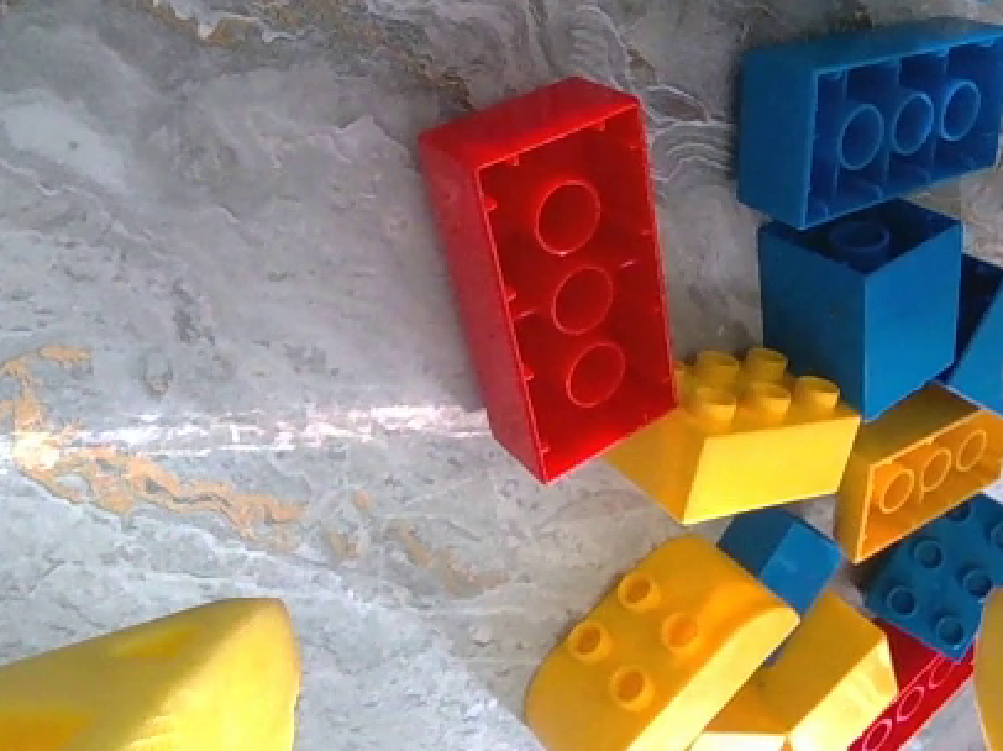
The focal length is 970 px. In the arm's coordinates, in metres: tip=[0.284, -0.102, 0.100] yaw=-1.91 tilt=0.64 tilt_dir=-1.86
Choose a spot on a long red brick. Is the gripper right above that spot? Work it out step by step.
Long red brick: pixel (559, 270)
Where the gripper would land: (306, 317)
Error right in the image ≈ 0.037 m
Error up in the image ≈ 0.006 m
Image right, in the arm's axes = (cos(yaw), sin(yaw)) = (cos(-1.91), sin(-1.91)) = (-0.333, -0.943)
Image up, in the arm's axes = (-sin(yaw), cos(yaw)) = (0.943, -0.333)
Move = error right · image right + error up · image up = 0.037 · (-0.333, -0.943) + 0.006 · (0.943, -0.333) = (-0.007, -0.037) m
Target = tip + move = (0.284, -0.102) + (-0.007, -0.037) = (0.277, -0.139) m
Length of the move = √((-0.007)² + (-0.037)²) = 0.038 m
Lined up (within 0.02 m)? 0.038 ≥ 0.02, so no
